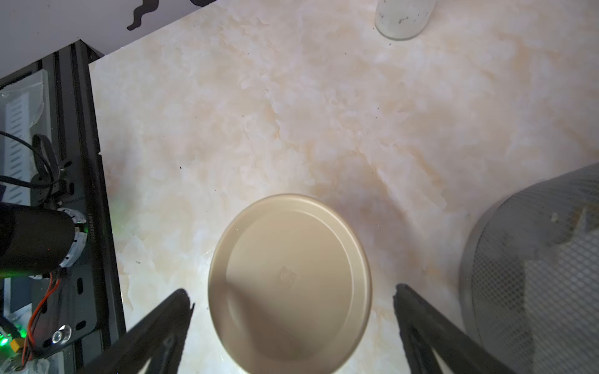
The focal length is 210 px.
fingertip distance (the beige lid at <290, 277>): 1 centimeter
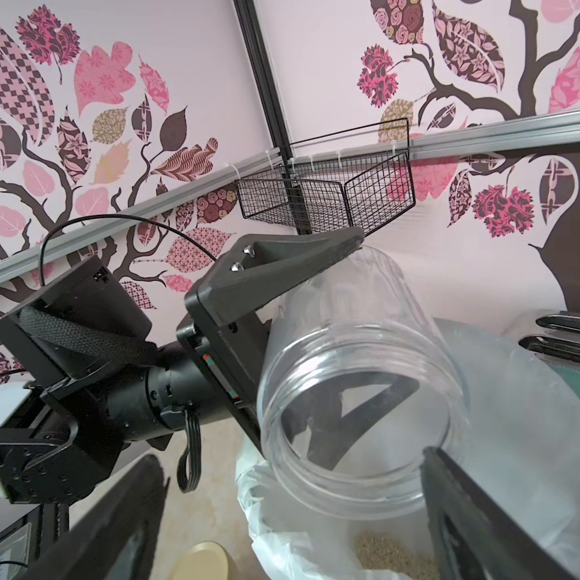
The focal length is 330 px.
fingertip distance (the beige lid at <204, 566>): 40 centimeters
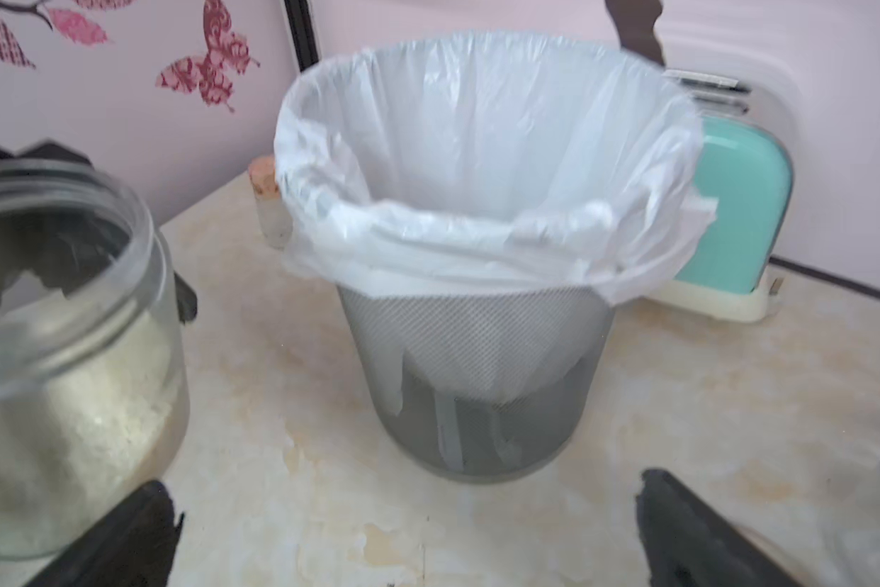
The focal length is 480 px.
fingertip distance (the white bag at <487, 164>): 36 centimeters
